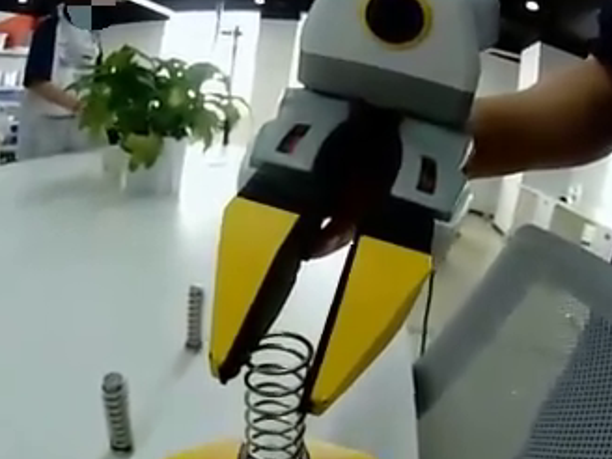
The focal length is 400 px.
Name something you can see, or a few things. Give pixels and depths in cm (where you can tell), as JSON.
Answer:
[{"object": "spring", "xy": [275, 415]}, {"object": "potted plant", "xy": [150, 105], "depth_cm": 75.3}]

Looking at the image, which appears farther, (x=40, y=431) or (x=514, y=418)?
(x=514, y=418)

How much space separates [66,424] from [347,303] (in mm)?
229

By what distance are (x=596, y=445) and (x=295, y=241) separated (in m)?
0.207

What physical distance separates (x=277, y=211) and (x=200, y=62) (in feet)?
2.660

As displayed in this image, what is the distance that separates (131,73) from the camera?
0.740m

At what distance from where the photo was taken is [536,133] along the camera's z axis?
28.1 cm

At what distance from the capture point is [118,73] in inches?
29.13

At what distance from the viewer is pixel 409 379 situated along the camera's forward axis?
1.053 ft

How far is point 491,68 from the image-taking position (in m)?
4.917

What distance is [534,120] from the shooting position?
27.9 cm

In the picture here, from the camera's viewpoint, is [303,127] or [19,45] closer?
[303,127]

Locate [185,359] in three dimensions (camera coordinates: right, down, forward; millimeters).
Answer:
(-99, 107, 303)

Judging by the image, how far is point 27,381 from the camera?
0.227 m

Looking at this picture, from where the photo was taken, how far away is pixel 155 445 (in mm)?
208

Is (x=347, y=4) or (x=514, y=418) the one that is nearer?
(x=347, y=4)

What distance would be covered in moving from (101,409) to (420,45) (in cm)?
28.3

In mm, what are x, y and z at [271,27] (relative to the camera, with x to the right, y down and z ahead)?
(-444, -2827, 4977)
